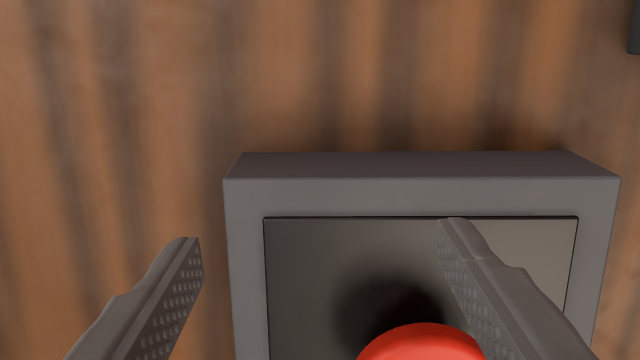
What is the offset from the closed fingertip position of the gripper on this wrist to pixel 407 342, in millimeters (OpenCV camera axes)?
(36, 43, 31)

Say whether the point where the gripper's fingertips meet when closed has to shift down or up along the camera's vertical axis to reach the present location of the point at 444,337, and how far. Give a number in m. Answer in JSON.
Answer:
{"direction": "down", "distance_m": 0.041}

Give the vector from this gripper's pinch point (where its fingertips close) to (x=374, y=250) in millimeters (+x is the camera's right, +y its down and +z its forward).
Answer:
(26, 9, 57)

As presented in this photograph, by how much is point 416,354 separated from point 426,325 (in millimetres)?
13

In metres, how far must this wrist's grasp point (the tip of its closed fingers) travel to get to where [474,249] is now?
0.053

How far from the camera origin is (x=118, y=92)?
256 mm

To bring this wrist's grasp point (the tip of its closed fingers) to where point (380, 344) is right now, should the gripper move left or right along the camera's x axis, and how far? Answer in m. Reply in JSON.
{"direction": "right", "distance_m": 0.026}

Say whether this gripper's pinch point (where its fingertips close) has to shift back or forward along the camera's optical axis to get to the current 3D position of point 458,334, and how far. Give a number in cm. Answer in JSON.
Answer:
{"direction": "forward", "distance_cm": 3.7}

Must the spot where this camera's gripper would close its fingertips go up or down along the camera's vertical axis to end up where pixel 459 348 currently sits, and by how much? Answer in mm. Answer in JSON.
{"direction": "down", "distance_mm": 45}

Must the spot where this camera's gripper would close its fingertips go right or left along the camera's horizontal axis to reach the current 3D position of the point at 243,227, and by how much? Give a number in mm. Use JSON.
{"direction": "left", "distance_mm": 35}

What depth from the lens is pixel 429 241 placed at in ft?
0.727

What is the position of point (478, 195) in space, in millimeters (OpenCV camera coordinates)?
(72, 7, 218)

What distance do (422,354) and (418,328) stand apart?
0.011m

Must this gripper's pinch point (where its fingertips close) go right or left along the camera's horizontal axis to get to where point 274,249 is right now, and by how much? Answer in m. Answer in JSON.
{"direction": "left", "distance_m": 0.021}

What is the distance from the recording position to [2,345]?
0.305 metres

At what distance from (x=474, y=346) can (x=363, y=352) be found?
0.153 feet

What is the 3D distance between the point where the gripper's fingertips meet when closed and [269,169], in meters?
0.074

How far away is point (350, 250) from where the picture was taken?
22.3 cm

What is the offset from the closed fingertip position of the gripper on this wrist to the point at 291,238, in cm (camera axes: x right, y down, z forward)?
(-1.3, 0.3, 5.6)

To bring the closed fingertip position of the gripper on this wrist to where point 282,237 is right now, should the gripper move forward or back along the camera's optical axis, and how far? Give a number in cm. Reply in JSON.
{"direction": "forward", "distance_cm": 5.6}
